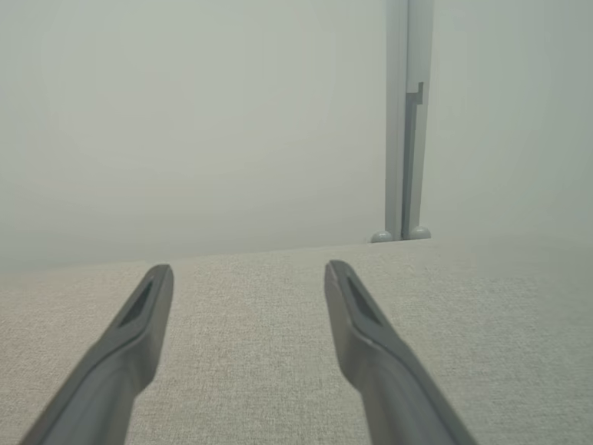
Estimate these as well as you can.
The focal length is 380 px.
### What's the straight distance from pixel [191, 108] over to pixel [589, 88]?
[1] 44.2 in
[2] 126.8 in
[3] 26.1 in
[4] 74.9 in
[3] 26.1 in

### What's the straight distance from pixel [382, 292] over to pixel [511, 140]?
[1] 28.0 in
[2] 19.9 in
[2] 19.9 in

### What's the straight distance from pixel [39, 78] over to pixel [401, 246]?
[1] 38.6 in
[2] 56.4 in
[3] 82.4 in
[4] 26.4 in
[4] 26.4 in

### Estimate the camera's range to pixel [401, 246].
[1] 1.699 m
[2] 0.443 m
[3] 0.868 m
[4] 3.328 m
[2] 0.443 m

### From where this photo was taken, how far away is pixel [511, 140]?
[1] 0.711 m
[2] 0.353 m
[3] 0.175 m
[1] 0.711 m

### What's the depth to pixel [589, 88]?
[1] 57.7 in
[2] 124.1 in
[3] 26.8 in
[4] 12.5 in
[3] 26.8 in

